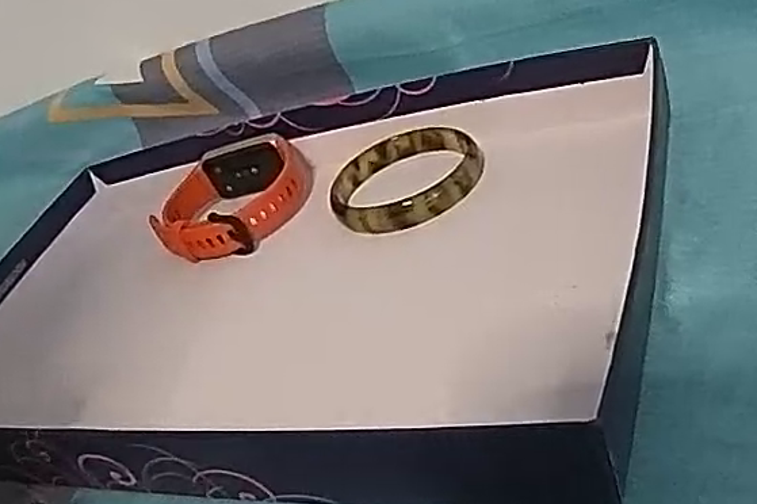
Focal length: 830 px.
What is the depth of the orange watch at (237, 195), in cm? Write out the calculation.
Physical span ≈ 7.0 cm
Edges: (177, 256), (289, 145)
Span in pixels = √((289 - 177)² + (256 - 145)²) = 158 px
Depth = focal length × physical span / span in pixels = 830 × 7.0 / 158 = 36.8 cm
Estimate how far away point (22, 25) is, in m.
0.514
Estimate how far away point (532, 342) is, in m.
0.232
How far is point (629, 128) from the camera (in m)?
0.289
